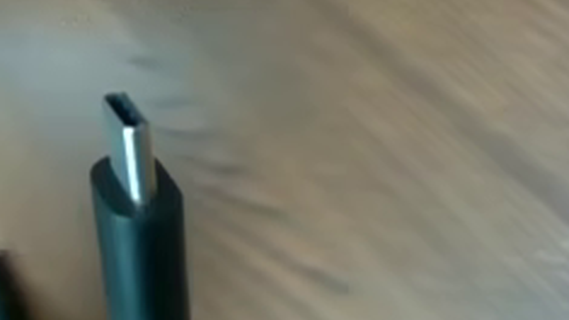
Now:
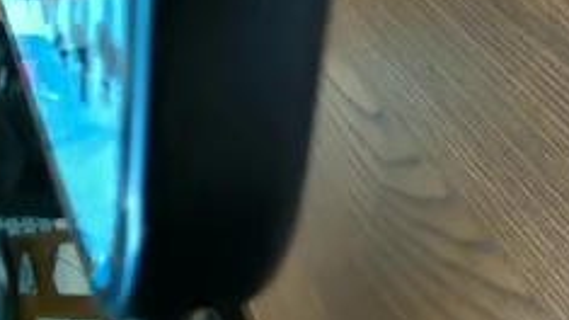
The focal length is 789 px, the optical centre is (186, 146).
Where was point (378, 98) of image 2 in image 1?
[149, 45]
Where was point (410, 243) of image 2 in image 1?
[177, 177]
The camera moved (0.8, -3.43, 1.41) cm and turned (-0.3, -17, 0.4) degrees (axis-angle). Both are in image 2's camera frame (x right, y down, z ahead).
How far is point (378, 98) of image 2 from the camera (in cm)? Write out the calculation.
In image 1: (149, 45)
Lens distortion: small
Without the rotation = (149, 45) rotated by (0.3, 17, -0.4) degrees = (387, 37)
Shift in y = 37 - 98 = -61 px
Pixels from centre = 37 - 146 = -109 px
Depth = (focal length * move down - pixels from centre * move ahead) / shift = (789 * (-3.43) - (-109) * 1.41) / (-61) = (-2706.27 - (-153.69)) / (-61) = -2552.58 / (-61) = 41.8 cm
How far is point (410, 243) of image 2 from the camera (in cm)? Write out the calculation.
In image 1: (177, 177)
Lens distortion: small
Without the rotation = (177, 177) rotated by (0.3, 17, -0.4) degrees = (418, 173)
Shift in y = 173 - 243 = -70 px
Pixels from centre = 173 - 146 = 27 px
Depth = (focal length * move down - pixels from centre * move ahead) / shift = (789 * (-3.43) - 27 * 1.41) / (-70) = (-2706.27 - 38.07) / (-70) = -2744.34 / (-70) = 39.2 cm
